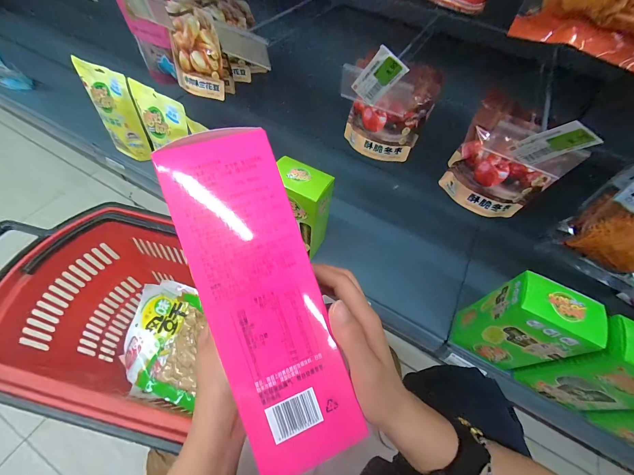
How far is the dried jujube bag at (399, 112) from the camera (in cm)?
49.7
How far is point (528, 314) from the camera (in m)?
0.470
